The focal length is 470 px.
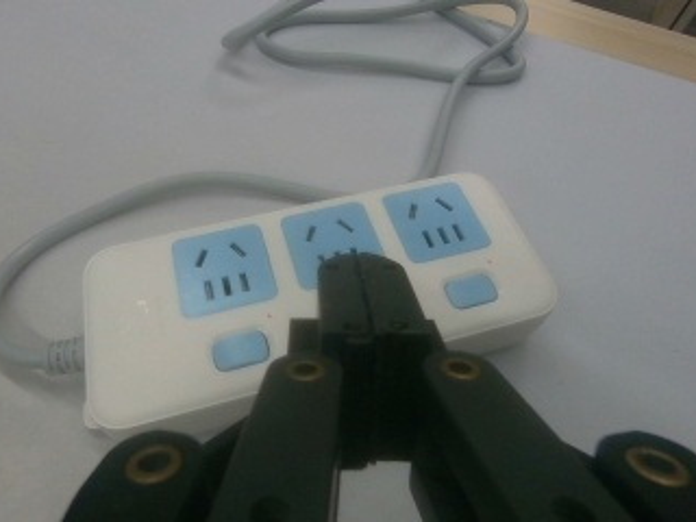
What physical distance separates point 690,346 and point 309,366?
0.636 ft

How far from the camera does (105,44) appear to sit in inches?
11.07

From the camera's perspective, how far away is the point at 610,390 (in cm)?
18.8

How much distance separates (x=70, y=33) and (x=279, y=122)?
0.516 ft

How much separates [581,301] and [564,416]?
0.173ft

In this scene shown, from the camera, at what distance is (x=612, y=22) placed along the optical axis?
0.344 meters

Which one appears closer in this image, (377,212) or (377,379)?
(377,379)

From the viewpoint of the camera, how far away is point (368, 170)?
24.0 cm

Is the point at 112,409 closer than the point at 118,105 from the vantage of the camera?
Yes

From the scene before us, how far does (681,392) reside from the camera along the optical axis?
19.0cm

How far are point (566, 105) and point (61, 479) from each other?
0.301 meters

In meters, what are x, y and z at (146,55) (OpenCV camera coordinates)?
(-0.122, -0.125, 0.278)

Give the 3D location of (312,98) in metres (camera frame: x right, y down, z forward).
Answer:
(-0.021, -0.091, 0.266)

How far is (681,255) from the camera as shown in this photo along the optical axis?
22.6 centimetres

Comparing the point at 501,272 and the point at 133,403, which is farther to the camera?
the point at 501,272

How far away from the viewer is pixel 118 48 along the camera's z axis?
27.9cm

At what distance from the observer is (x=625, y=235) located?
0.752 ft
